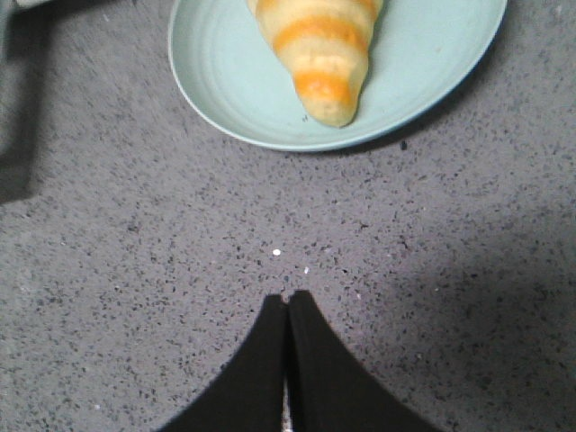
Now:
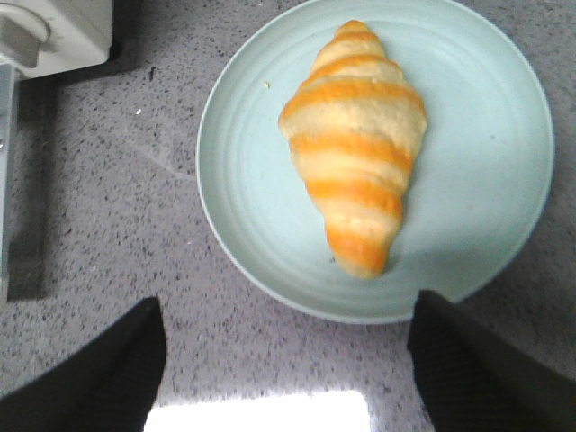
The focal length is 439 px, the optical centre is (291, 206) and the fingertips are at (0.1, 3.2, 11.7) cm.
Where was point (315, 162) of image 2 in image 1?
[277, 14]
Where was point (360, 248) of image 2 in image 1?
[326, 86]
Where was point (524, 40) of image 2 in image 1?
out of view
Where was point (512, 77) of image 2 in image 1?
out of view
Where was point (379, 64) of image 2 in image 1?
out of view
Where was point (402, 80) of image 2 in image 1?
out of view
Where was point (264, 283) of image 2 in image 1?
[241, 136]
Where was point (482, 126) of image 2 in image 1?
out of view
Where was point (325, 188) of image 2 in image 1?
[288, 34]
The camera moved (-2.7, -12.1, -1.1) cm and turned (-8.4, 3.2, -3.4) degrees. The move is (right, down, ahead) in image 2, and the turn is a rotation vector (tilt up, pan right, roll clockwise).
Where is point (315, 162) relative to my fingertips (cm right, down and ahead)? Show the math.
In image 1: (277, 14)
Lens distortion: small
With the camera's turn undone = (277, 14) rotated by (8.4, -3.2, 3.4) degrees = (265, -71)
Parallax in y = -71 - 162 = -233 px
Pixels from centre = -71 - 206 = -277 px
Depth = (focal length × move down - pixels from centre × move ahead) / parallax = (439 × (-12.1) - (-277) × (-1.1)) / (-233) = (-5311.9 - 304.7) / (-233) = -5616.6 / (-233) = 24.1 cm
Right of the camera = (x - centre x) × depth / focal length = (315 - 291) × 24.1 / 439 = 1.3 cm
Down from the camera = (y - centre y) × depth / focal length = (162 - 206) × 24.1 / 439 = -2.4 cm
From the fingertips = (right, down, depth) - fingertips = (1.3, -2.4, 24.1) - (0.1, 3.2, 11.7) = (1.2, -5.6, 12.4) cm
Would the fingertips close on that exact spot? no
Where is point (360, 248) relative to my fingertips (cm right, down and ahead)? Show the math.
In image 1: (326, 86)
Lens distortion: small
With the camera's turn undone = (326, 86) rotated by (8.4, -3.2, 3.4) degrees = (312, 16)
Parallax in y = 16 - 248 = -232 px
Pixels from centre = 16 - 206 = -190 px
Depth = (focal length × move down - pixels from centre × move ahead) / parallax = (439 × (-12.1) - (-190) × (-1.1)) / (-232) = (-5311.9 - 209) / (-232) = -5520.9 / (-232) = 23.8 cm
Right of the camera = (x - centre x) × depth / focal length = (360 - 291) × 23.8 / 439 = 3.7 cm
Down from the camera = (y - centre y) × depth / focal length = (248 - 206) × 23.8 / 439 = 2.3 cm
From the fingertips = (right, down, depth) - fingertips = (3.7, 2.3, 23.8) - (0.1, 3.2, 11.7) = (3.6, -0.9, 12.1) cm
Would the fingertips close on that exact spot? no
